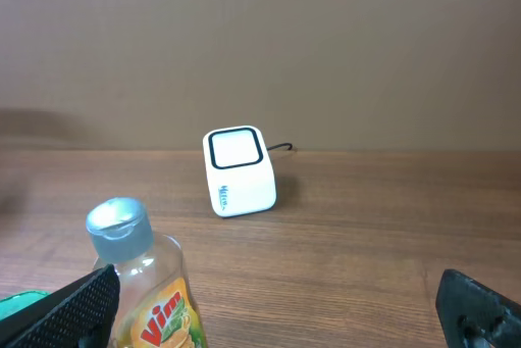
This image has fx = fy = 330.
forward distance from fingertips along the approach axis to the bottle: 6.3 centimeters
in-hand camera vertical offset from the tool axis to the bottle: down by 9.1 centimeters
the bottle left or right of hand: left
